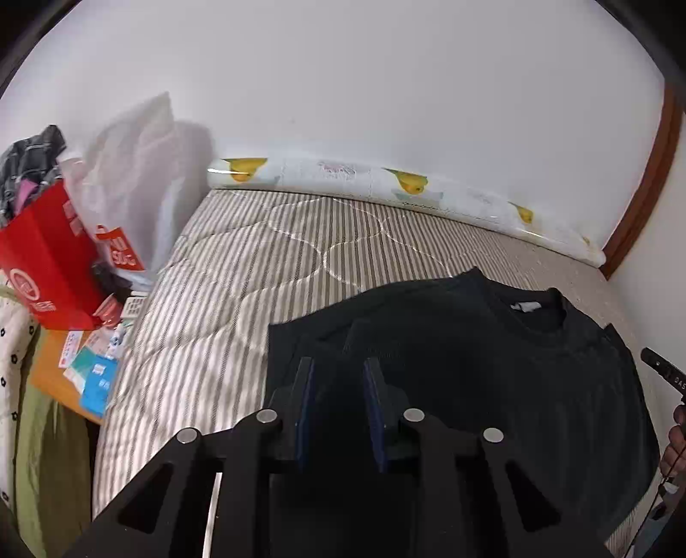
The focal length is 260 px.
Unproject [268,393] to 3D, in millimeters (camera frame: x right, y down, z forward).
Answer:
(-51, 70, 177)

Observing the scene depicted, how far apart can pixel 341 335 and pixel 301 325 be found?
0.034m

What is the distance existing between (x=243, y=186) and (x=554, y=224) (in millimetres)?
599

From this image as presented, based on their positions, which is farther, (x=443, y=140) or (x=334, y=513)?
(x=443, y=140)

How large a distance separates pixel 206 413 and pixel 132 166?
321 millimetres

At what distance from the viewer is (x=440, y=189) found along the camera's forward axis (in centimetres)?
36.4

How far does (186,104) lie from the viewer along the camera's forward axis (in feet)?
0.891

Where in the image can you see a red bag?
(47,258)

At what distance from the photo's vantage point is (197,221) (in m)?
0.289

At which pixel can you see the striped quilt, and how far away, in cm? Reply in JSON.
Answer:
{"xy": [236, 292], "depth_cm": 23.4}

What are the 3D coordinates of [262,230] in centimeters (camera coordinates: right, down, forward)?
(-8.9, -7.7, 29.3)

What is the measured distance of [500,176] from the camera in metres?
0.362

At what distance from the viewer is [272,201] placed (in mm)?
335

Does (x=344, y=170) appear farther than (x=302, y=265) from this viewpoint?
Yes

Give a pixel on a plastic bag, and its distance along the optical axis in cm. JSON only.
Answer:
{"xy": [129, 180], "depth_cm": 24.3}

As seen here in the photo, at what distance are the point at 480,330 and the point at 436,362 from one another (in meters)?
0.068

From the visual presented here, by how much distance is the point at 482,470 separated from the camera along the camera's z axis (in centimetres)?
5.4

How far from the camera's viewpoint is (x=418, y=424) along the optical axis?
2.89 inches

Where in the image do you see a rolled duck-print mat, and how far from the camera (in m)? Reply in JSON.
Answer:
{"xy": [386, 180], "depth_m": 0.350}

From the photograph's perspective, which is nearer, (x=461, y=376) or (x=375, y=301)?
(x=461, y=376)

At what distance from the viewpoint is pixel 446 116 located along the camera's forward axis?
30.2 centimetres
